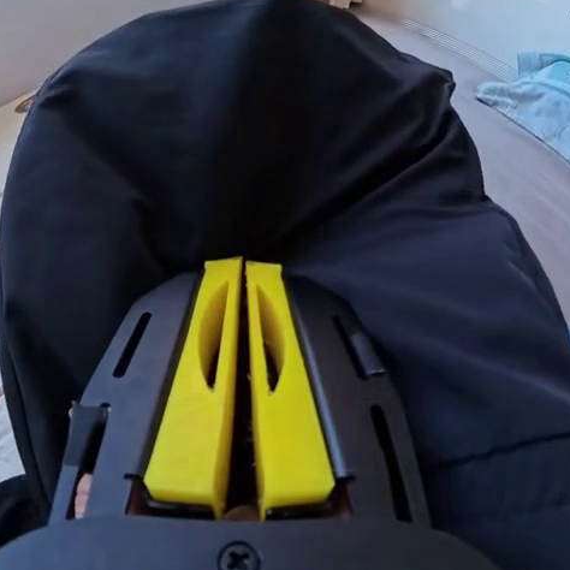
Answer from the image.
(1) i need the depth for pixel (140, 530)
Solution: 4.3 centimetres.
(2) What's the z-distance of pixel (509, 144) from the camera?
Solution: 74.1 centimetres.
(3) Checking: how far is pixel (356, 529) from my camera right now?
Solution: 4.7 centimetres.
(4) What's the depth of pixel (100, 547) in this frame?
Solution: 3.9 centimetres.
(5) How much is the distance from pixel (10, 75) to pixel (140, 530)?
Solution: 108.3 centimetres.
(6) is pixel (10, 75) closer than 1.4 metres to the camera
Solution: Yes.
